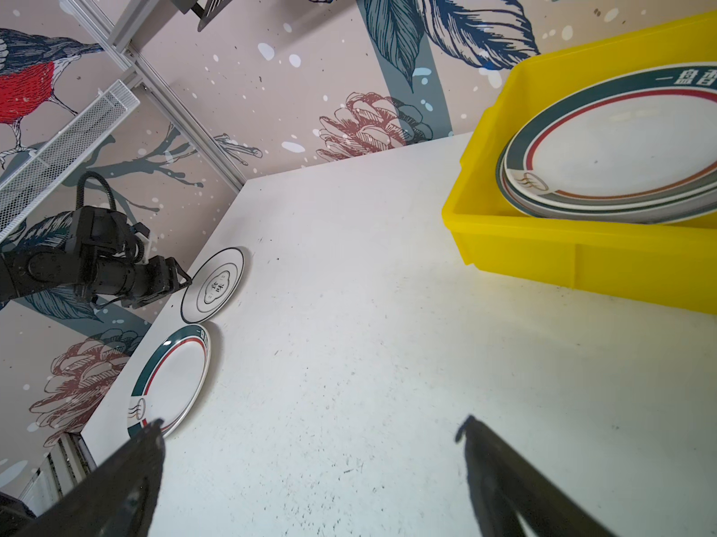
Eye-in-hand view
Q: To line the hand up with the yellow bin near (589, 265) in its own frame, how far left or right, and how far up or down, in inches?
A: Right 9 inches, down 1 inch
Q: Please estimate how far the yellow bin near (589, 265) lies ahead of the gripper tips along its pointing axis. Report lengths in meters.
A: 0.16 meters
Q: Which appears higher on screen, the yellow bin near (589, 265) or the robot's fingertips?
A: The yellow bin near (589, 265)
